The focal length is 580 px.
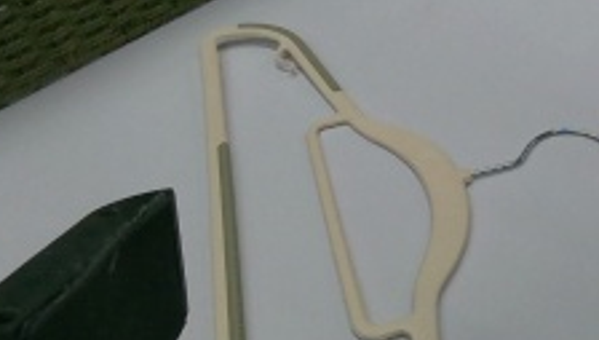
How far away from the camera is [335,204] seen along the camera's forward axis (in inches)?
11.71

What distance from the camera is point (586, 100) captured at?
1.020 ft

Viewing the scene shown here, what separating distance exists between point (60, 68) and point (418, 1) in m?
0.269

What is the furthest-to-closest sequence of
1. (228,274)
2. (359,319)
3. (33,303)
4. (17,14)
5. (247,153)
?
1. (17,14)
2. (247,153)
3. (228,274)
4. (359,319)
5. (33,303)

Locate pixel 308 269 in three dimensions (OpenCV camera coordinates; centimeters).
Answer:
(0.5, 4.6, 27.2)

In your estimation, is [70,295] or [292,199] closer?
[70,295]

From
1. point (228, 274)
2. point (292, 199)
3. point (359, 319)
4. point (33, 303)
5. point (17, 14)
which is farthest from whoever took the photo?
point (17, 14)

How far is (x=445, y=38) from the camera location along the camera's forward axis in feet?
1.289

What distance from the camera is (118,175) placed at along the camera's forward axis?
359 mm

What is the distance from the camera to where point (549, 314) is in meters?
0.222

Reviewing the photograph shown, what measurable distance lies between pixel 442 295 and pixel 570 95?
15.7cm

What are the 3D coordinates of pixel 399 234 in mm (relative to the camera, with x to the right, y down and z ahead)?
(48, 31, 274)

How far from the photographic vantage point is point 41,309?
2.60 inches

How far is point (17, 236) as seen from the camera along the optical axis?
33.8 centimetres

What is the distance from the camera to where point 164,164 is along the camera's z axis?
0.357 m

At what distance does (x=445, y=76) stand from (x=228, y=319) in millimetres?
202

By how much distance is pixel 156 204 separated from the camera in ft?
0.286

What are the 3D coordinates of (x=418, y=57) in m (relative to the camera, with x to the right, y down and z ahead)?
(0.080, -0.075, 0.381)

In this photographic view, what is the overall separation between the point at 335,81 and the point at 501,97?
0.107m

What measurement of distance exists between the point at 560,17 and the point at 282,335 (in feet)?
0.947

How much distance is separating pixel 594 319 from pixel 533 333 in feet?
0.083

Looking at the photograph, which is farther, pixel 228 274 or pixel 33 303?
pixel 228 274
